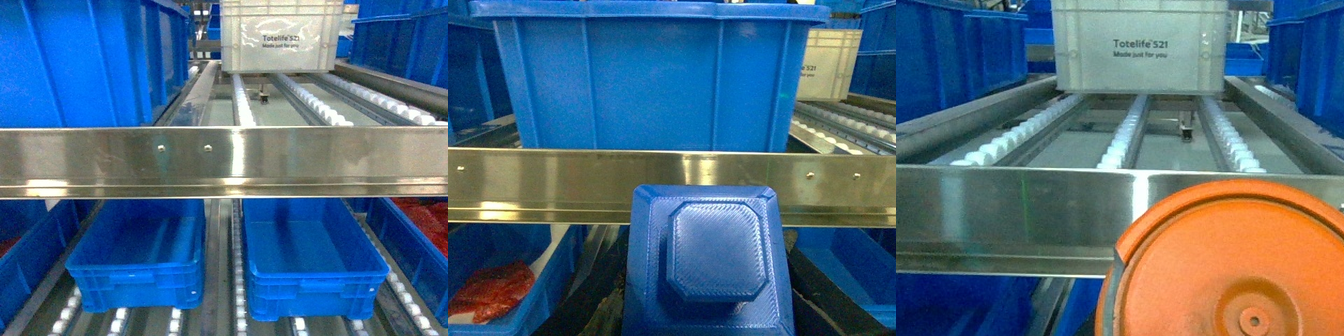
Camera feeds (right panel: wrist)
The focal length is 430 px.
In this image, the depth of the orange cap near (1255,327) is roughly 6.0 centimeters.
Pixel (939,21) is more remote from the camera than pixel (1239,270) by 64.4 centimeters.
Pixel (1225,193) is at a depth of 6.6 centimeters.
